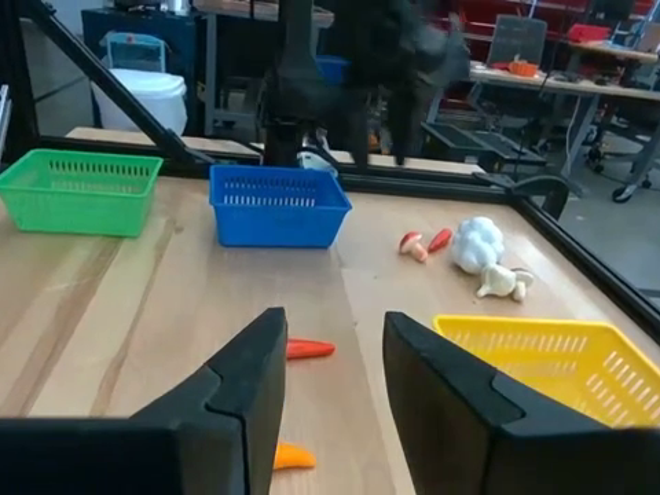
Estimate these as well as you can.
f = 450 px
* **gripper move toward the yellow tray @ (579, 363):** right: 21.6 centimetres, down: 15.3 centimetres, forward: 20.4 centimetres
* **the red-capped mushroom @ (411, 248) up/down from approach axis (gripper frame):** down: 12.1 centimetres
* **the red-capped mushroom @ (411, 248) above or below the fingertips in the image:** above
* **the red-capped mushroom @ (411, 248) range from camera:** 51.2 centimetres
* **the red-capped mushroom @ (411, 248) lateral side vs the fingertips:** right
